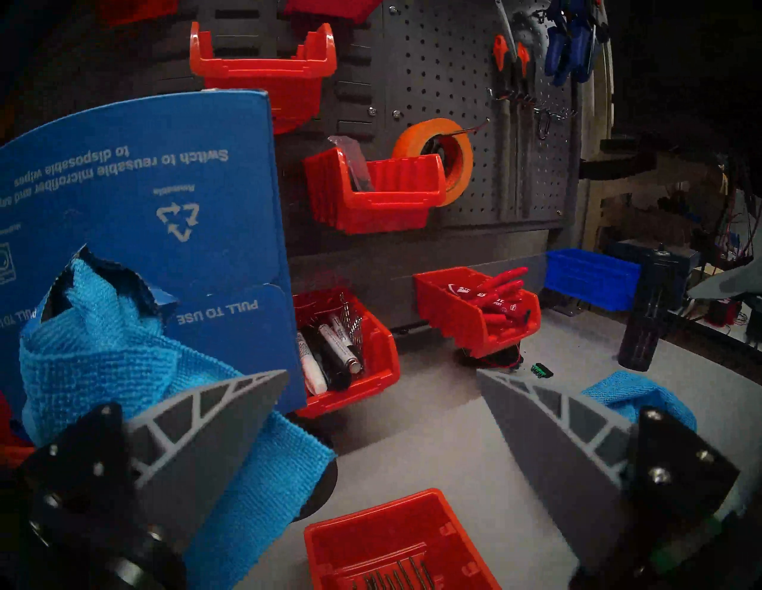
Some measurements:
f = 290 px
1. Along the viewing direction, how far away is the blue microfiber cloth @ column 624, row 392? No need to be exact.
0.23 m
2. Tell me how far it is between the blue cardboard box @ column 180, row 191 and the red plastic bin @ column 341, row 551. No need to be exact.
0.26 m
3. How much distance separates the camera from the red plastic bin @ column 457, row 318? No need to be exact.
0.37 m
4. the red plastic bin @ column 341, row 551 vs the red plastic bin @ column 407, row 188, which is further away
the red plastic bin @ column 407, row 188
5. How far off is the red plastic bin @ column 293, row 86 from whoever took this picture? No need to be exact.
0.20 m
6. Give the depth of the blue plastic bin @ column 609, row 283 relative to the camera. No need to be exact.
0.48 m
